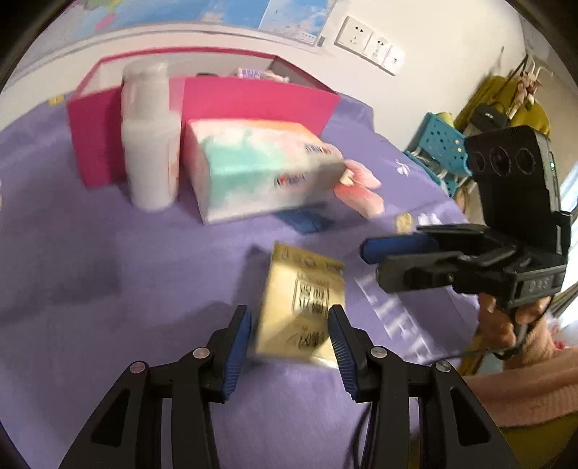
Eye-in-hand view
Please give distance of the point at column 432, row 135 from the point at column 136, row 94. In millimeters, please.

approx. 973 millimeters

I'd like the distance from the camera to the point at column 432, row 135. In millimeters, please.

approx. 674 millimeters

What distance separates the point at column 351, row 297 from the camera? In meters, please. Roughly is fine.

approx. 0.17 meters

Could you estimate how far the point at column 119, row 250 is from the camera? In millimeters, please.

approx. 124 millimeters

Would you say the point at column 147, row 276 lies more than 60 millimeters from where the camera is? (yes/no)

yes

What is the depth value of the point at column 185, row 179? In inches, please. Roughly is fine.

approx. 7 inches

